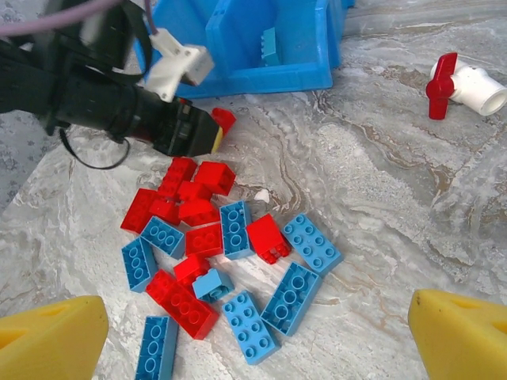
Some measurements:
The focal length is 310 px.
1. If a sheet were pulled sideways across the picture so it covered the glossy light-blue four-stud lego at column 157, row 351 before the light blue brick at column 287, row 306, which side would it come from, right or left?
Left
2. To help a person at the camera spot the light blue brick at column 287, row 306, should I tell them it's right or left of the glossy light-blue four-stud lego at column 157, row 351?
Right
